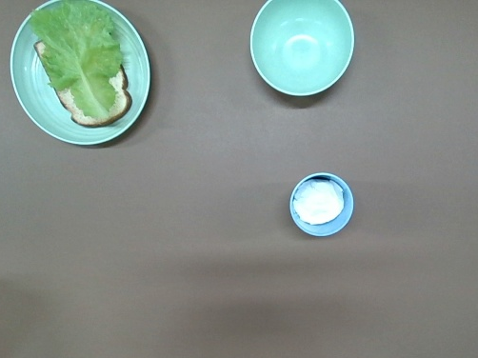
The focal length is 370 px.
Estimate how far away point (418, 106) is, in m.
0.53
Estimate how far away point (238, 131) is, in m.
0.55
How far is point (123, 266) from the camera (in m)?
0.59
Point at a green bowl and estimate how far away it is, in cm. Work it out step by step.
Location: (302, 38)
Edge pixels: (250, 48), (352, 48)
Size in the image = 352 − 250 = 102 px
Real size ≈ 13.5 cm
Distance = focal length × real size ÷ size in the image = 370 × 13.5 ÷ 102 = 49.0 cm
